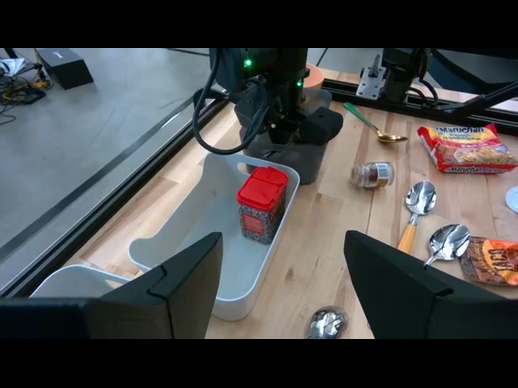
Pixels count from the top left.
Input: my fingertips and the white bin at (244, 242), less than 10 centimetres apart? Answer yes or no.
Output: no
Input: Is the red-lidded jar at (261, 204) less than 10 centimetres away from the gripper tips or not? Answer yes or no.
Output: no
